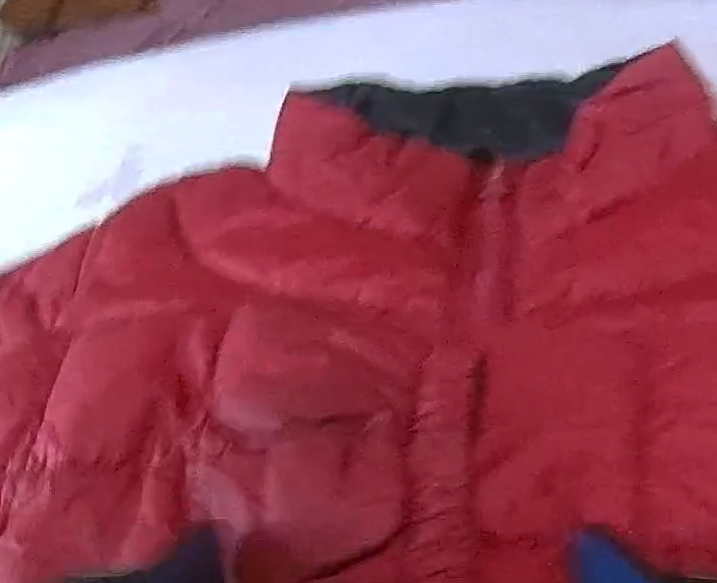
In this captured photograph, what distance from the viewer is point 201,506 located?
0.623 feet

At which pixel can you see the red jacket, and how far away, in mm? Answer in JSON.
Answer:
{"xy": [601, 386], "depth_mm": 194}

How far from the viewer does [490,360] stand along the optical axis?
8.30 inches

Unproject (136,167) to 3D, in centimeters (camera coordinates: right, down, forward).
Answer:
(-12.2, -7.0, 39.7)

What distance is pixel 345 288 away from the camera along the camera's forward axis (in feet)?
0.801

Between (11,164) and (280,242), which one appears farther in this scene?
(11,164)

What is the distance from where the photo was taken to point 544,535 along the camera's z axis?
0.168 meters

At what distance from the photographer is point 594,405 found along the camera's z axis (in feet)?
0.626

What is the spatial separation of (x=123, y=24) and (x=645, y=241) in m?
1.524

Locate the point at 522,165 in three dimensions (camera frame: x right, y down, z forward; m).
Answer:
(0.063, -0.050, 0.283)

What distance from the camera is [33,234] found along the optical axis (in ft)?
1.244

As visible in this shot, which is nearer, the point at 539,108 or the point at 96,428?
the point at 96,428

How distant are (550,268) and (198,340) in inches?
4.56

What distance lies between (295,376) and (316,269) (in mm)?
51

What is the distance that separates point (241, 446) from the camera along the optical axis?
0.200 m

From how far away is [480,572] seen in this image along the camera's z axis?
0.165m

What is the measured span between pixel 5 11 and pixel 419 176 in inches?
62.58

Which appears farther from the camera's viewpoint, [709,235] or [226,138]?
[226,138]
